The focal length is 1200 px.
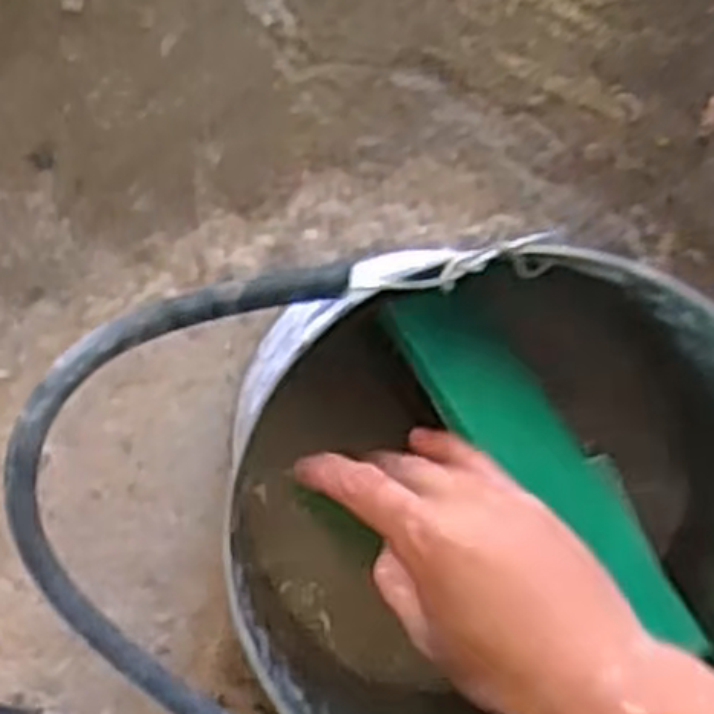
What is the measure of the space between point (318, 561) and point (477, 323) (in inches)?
6.68

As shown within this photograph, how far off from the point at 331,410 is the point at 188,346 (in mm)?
201

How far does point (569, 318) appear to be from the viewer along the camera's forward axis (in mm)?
768

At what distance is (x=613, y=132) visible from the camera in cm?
88.1

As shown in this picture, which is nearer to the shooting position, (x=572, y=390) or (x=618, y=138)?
(x=572, y=390)

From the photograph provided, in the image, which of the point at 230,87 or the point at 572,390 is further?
the point at 230,87

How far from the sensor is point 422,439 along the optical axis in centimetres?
57.0

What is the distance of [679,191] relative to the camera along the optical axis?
89.8cm

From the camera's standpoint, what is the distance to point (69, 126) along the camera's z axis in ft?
2.771

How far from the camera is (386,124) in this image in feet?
2.847

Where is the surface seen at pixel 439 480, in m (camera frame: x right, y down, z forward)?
(0.034, 0.052, 0.507)

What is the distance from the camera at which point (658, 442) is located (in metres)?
0.735

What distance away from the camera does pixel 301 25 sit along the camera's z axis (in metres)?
0.855

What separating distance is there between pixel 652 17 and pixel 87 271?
0.432m

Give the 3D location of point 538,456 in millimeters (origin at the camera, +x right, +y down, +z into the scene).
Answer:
(93, 52, 631)

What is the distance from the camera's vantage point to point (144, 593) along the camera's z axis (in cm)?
88.2

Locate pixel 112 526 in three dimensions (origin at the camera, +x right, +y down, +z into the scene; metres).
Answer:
(-0.183, 0.127, 0.874)

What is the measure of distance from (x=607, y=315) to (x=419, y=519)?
0.318 metres

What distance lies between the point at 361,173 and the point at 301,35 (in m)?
0.104

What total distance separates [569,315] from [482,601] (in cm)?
33.3
